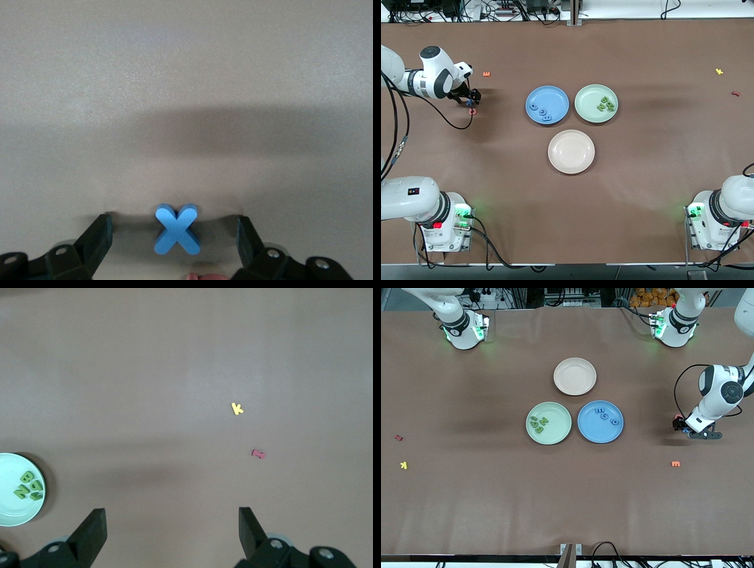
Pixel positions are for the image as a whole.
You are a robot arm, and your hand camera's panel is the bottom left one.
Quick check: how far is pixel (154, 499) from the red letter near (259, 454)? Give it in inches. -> About 12.3 in
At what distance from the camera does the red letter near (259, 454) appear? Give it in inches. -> About 23.9 in
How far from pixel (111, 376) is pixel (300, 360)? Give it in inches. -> About 19.8 in
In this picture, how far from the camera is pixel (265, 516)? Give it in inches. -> About 24.7 in
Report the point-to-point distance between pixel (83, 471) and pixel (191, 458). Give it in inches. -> About 11.7 in
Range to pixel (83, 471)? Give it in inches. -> About 24.3 in
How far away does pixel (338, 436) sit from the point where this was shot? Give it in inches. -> About 24.0 in
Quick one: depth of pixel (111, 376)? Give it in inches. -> About 23.5 in
